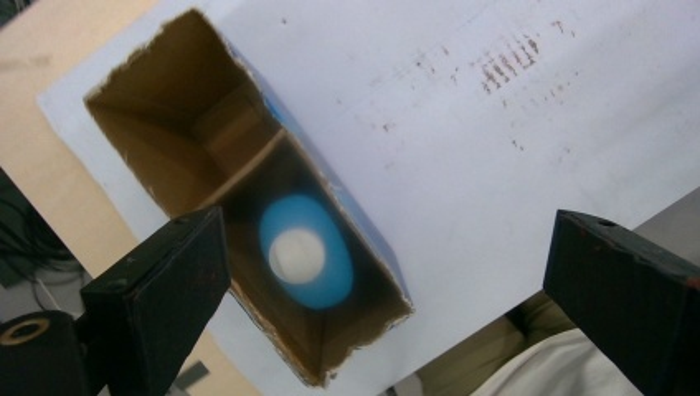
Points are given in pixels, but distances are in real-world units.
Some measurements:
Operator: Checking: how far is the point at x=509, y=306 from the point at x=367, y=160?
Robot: 9.3 in
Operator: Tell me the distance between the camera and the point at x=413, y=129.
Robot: 15.5 in
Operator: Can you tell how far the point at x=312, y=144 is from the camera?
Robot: 15.6 in
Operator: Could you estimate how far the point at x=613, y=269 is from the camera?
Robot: 2.9 in
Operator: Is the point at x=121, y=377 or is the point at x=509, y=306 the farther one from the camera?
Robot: the point at x=509, y=306
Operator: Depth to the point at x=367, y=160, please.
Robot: 15.6 in
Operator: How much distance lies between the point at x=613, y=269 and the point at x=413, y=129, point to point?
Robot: 13.1 in
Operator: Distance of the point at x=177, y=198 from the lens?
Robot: 9.9 in
